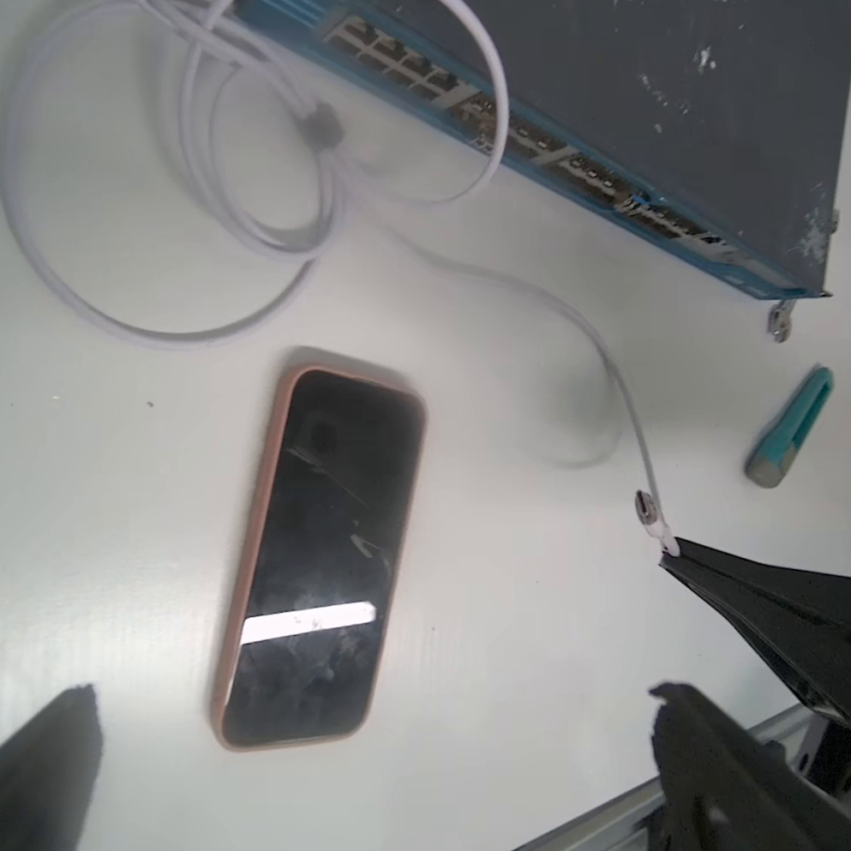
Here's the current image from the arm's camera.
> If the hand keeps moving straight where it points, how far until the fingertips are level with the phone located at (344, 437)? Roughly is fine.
around 15 centimeters
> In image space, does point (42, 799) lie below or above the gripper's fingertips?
below
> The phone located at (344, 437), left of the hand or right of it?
left
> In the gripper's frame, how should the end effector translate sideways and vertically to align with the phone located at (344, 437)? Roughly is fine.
1 centimeter to the left and 4 centimeters down
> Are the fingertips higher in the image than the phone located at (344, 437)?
no
